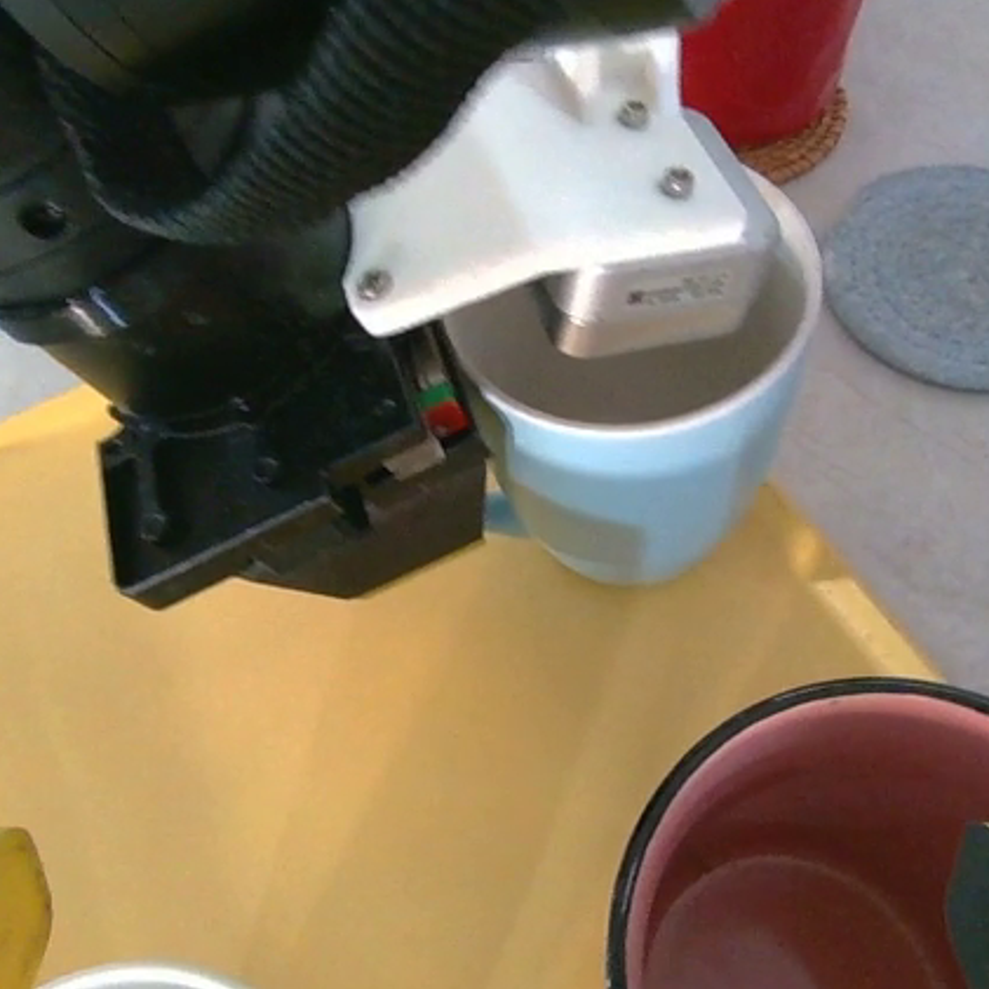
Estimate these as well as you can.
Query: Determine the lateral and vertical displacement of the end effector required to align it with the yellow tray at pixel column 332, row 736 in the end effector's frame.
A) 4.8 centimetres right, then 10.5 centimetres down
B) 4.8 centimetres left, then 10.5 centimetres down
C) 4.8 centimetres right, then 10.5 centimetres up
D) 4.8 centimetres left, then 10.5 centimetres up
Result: B
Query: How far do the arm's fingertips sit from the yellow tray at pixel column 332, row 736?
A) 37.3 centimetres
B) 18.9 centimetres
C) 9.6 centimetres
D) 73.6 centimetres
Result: B
